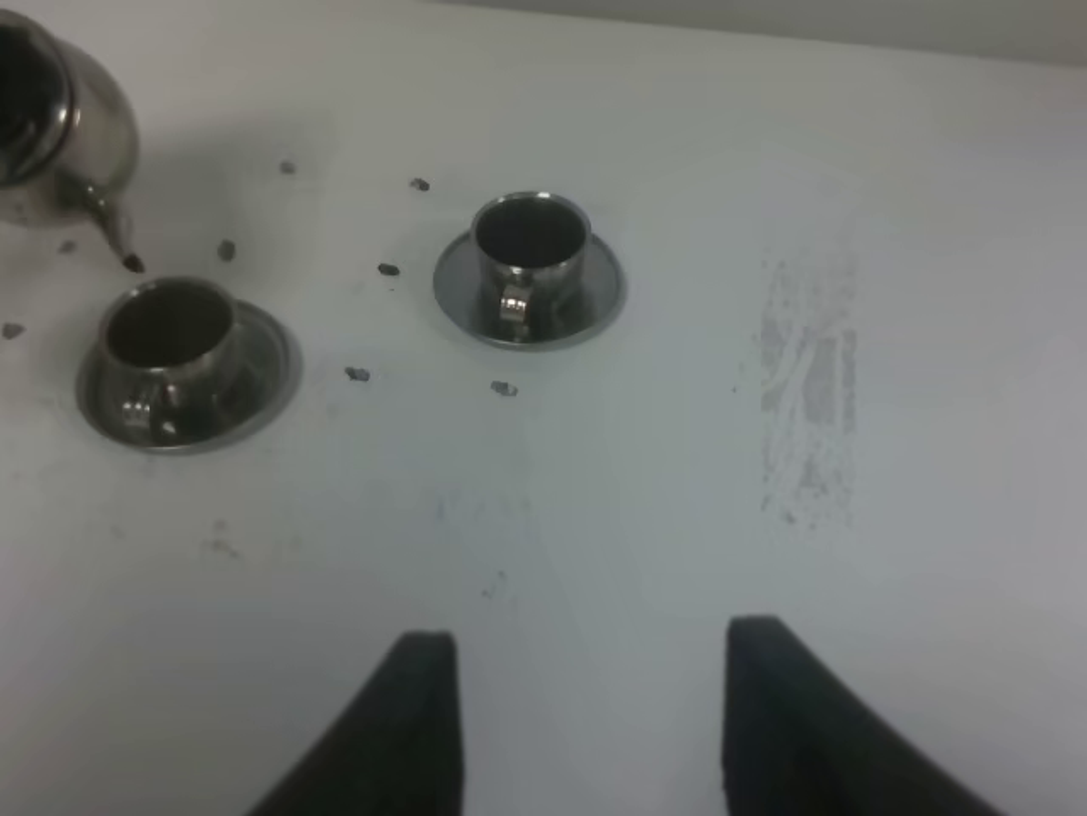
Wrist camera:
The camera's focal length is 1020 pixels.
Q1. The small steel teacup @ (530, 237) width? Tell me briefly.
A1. Roughly 57 millimeters.

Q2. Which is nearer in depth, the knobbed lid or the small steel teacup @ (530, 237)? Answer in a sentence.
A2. It looks like the knobbed lid is nearer.

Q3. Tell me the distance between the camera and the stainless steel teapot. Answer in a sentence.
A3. Its depth is about 406 millimeters.

